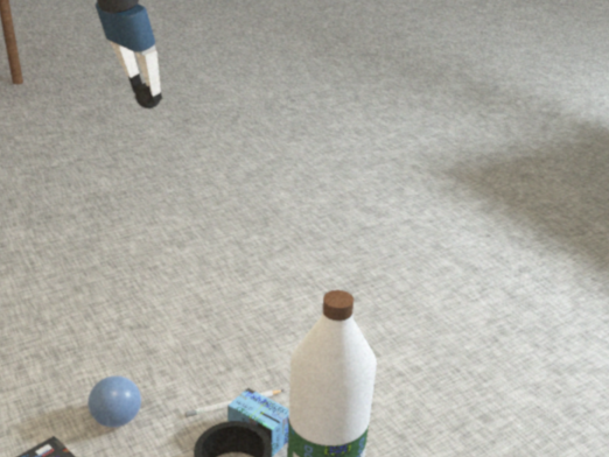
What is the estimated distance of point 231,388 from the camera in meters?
1.035

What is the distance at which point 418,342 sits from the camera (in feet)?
3.748

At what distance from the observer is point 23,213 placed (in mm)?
1442

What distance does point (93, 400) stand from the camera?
0.933 meters

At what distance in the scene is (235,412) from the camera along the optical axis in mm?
931

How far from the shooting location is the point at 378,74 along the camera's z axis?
7.519 ft

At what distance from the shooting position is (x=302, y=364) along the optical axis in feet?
2.357

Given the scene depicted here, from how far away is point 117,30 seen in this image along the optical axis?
1.077 m

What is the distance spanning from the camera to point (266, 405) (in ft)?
3.072

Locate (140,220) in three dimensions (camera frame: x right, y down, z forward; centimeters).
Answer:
(-31.7, -1.3, 143.8)
